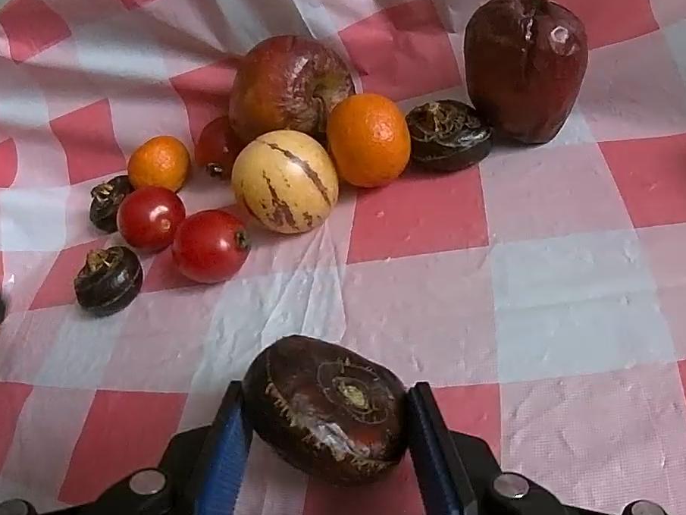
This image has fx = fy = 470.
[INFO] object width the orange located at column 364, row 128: 3 centimetres
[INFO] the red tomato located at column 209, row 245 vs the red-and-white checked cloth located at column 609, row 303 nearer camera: The red-and-white checked cloth
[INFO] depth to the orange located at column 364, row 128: 19 centimetres
